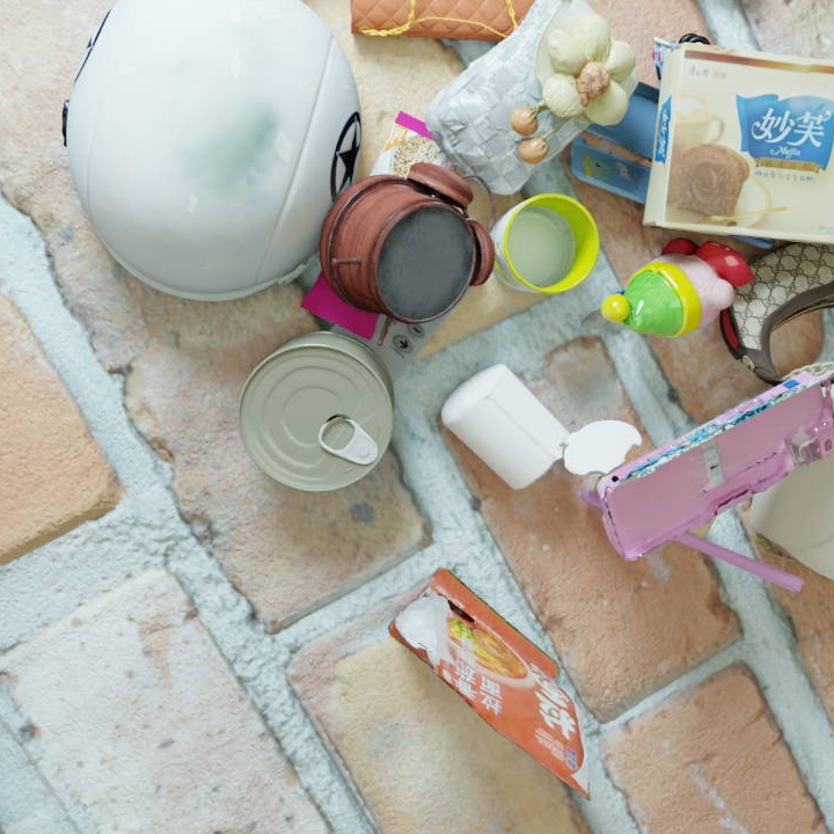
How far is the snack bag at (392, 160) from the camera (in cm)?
93.5
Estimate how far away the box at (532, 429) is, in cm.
94.1
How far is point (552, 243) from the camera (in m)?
0.891
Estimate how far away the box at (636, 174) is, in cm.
98.2
